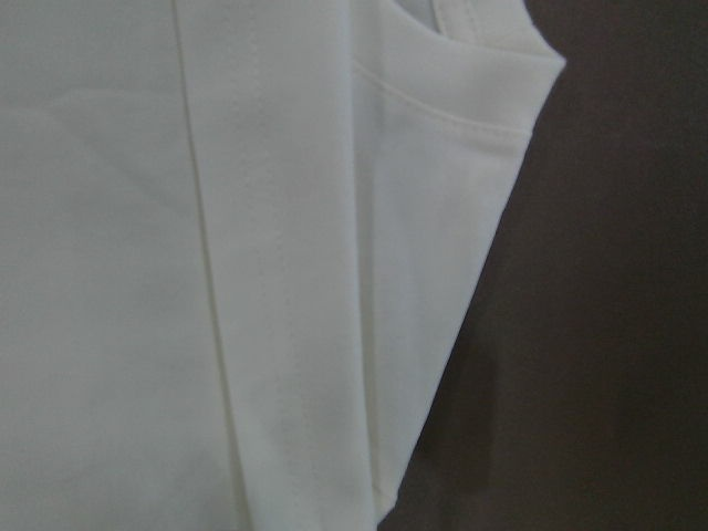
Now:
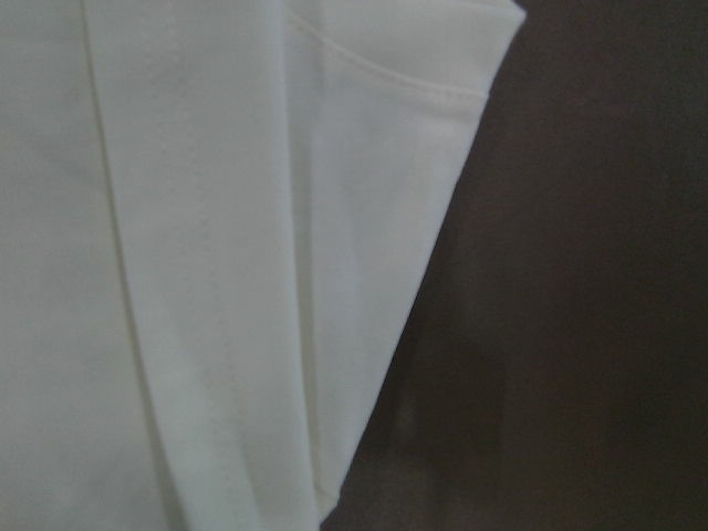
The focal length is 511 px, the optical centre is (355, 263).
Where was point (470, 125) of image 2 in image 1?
[515, 160]
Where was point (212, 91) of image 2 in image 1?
[289, 133]
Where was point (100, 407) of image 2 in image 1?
[185, 411]
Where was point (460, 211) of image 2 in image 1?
[505, 237]
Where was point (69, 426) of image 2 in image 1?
[158, 428]
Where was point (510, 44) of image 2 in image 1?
[550, 86]
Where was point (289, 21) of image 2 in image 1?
[356, 71]
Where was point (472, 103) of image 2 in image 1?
[517, 140]
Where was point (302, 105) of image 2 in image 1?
[366, 144]
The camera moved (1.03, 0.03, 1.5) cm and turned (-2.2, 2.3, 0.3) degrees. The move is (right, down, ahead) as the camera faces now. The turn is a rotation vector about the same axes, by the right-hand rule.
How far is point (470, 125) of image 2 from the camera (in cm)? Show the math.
Match in image 1: (515, 160)
Lens distortion: small
Corrected for the turn = (515, 160) rotated by (2.2, -2.3, -0.3) degrees = (493, 140)
Shift in x = 493 - 470 = 23 px
Pixels from centre = 493 - 355 = 138 px
Depth = (focal length * move right - pixels from centre * move ahead) / shift = (511 * 1.03 - 138 * 1.5) / 23 = (526.33 - 207) / 23 = 319.33 / 23 = 13.9 cm
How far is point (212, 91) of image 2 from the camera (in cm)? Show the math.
Match in image 1: (289, 133)
Lens distortion: small
Corrected for the turn = (289, 133) rotated by (2.2, -2.3, -0.3) degrees = (266, 111)
Shift in x = 266 - 212 = 54 px
Pixels from centre = 266 - 355 = -89 px
Depth = (focal length * move right - pixels from centre * move ahead) / shift = (511 * 1.03 - (-89) * 1.5) / 54 = (526.33 - (-133.5)) / 54 = 659.83 / 54 = 12.2 cm
